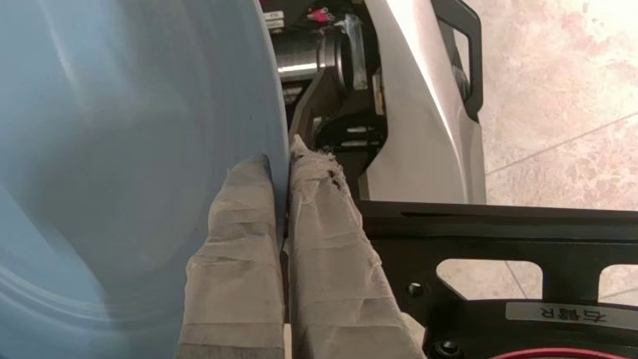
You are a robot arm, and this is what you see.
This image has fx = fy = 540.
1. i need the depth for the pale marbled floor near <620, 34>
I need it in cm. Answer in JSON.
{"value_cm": 97.5}
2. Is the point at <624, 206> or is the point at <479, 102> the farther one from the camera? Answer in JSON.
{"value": "point at <624, 206>"}
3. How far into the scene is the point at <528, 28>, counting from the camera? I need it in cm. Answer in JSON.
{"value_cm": 100.2}
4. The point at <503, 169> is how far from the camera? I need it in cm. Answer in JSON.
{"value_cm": 112.0}
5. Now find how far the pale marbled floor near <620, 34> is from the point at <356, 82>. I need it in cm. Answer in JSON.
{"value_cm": 43.6}
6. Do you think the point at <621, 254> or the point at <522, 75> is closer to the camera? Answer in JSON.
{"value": "point at <621, 254>"}
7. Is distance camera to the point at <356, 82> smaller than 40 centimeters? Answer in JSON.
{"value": false}
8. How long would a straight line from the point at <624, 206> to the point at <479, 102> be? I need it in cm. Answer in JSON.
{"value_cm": 44.3}
